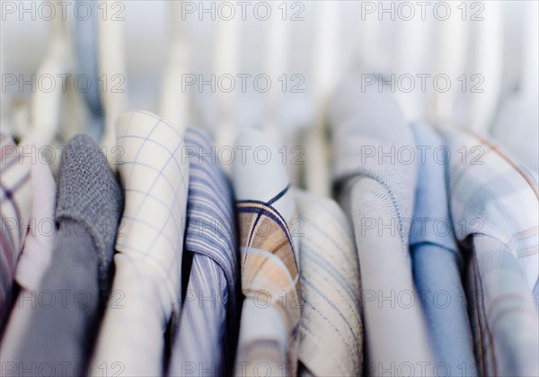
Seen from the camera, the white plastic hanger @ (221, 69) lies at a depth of 22 in.
